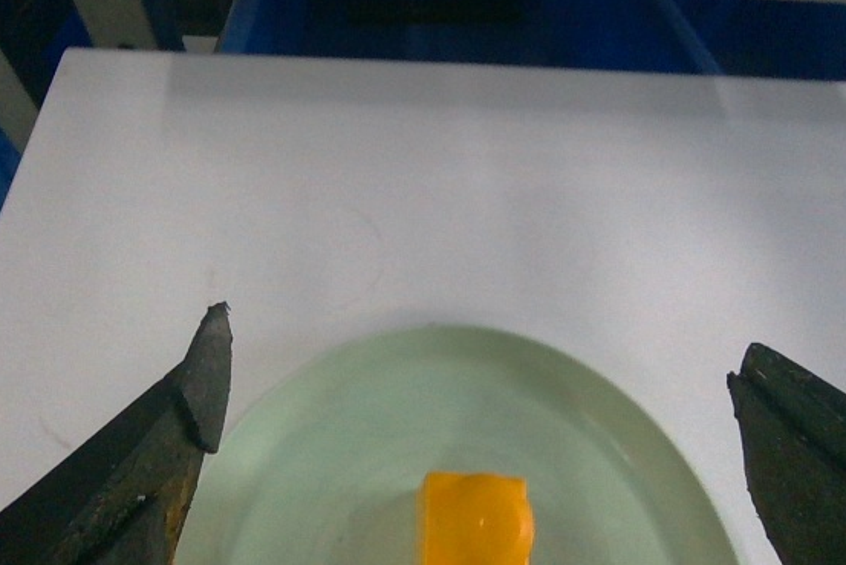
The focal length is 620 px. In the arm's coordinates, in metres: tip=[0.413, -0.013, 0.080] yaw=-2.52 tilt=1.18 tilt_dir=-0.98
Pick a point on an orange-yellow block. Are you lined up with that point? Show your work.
Orange-yellow block: at (475, 515)
Spot straight below the gripper: (437, 507)
Error right in the image ≈ 0.010 m
Error up in the image ≈ -0.003 m
Image right, in the arm's axes = (cos(yaw), sin(yaw)) = (cos(-2.52), sin(-2.52)) = (-0.813, -0.582)
Image up, in the arm's axes = (-sin(yaw), cos(yaw)) = (0.582, -0.813)
Move = error right * image right + error up * image up = 0.010 * (-0.813, -0.582) + (-0.003) * (0.582, -0.813) = (-0.010, -0.003) m
New position = tip + move = (0.413, -0.013) + (-0.010, -0.003) = (0.403, -0.016) m
Distance to move = sqrt((-0.010)^2 + (-0.003)^2) = 0.010 m
Lined up (within 0.02 m)? 0.010 < 0.02, so yes
